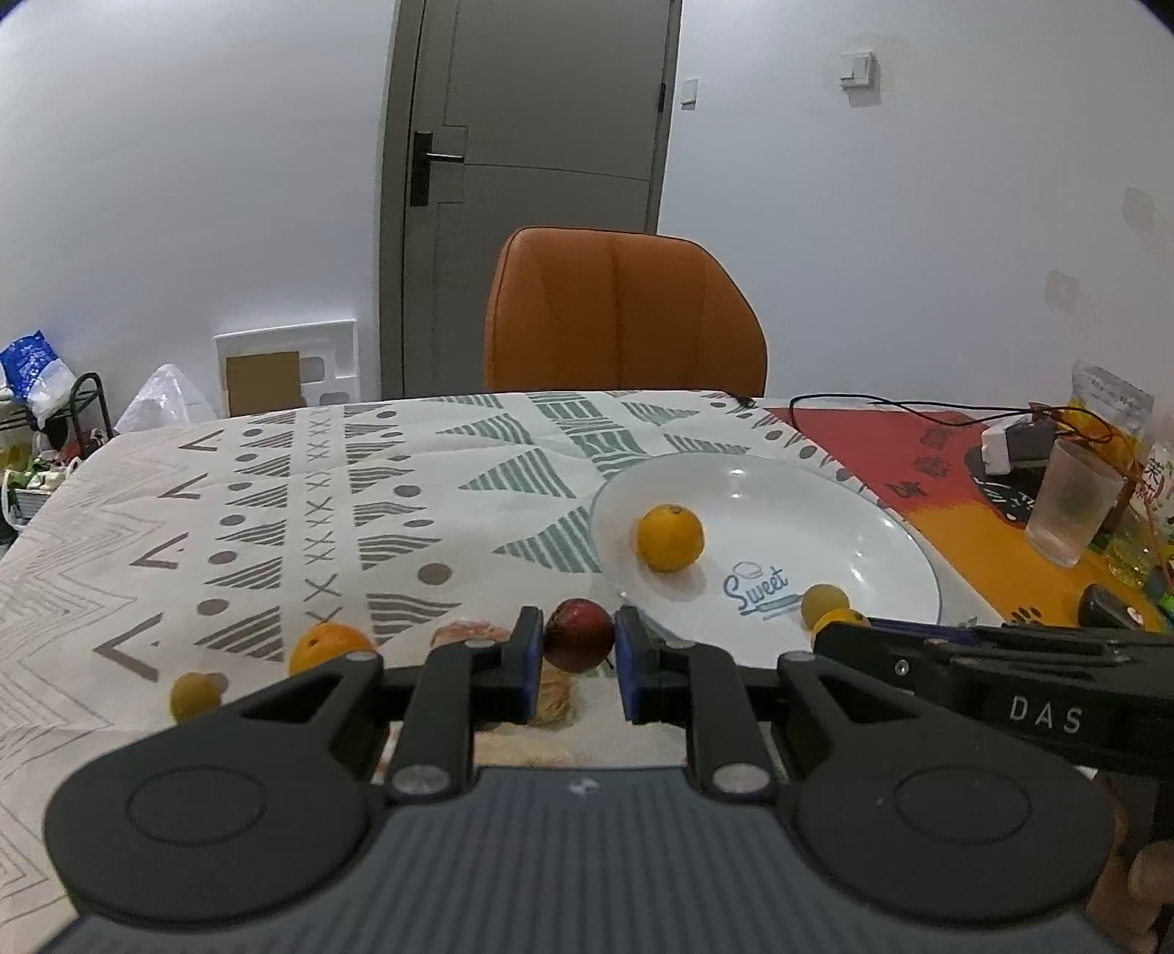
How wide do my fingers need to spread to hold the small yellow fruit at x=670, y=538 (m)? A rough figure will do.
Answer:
Something like 0.04 meters.
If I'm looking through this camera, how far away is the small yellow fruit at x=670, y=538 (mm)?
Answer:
294 millimeters, roughly.
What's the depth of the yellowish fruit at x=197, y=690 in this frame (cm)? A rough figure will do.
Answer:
I'd estimate 18 centimeters.
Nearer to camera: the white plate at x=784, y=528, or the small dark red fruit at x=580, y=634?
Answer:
The small dark red fruit.
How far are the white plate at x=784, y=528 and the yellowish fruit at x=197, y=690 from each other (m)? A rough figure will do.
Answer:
The distance is about 0.35 meters.
